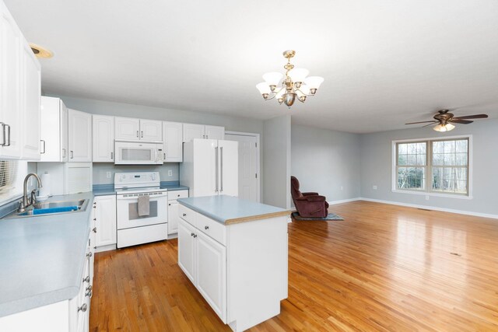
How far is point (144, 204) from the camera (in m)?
3.588
